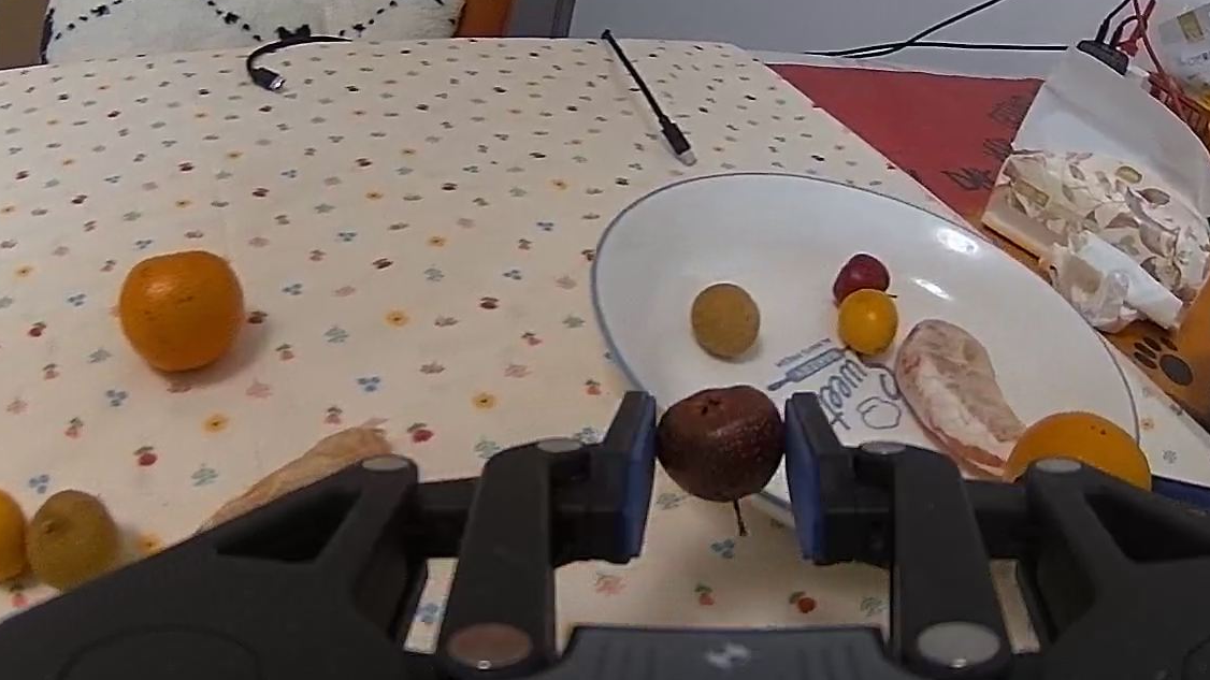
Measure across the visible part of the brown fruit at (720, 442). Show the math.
Actual size ≈ 2.1 cm
Edge pixels: (720, 388), (720, 501)
Size in the image = 501 - 388 = 113 px
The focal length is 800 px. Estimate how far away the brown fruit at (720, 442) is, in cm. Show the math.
Depth = focal length × actual size / size in the image = 800 × 2.1 / 113 = 14.9 cm
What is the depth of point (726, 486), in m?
0.143
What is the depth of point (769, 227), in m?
0.346
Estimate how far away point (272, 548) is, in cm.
7.6
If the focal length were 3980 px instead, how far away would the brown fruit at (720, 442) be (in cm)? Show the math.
Depth = focal length × actual size / size in the image = 3980 × 2.1 / 113 = 74.0 cm
